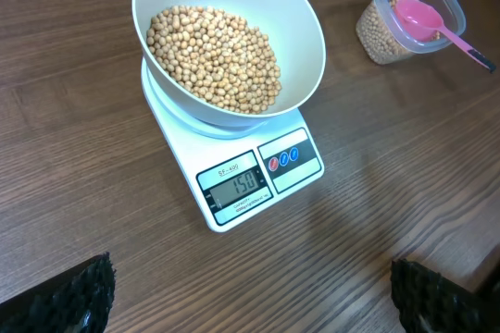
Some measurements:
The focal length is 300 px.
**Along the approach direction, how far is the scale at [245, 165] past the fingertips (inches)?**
8.1 inches

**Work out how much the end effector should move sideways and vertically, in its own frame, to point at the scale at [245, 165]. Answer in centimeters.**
1.4 centimeters to the left; 6.1 centimeters down

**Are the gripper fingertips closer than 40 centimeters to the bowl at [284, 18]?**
Yes

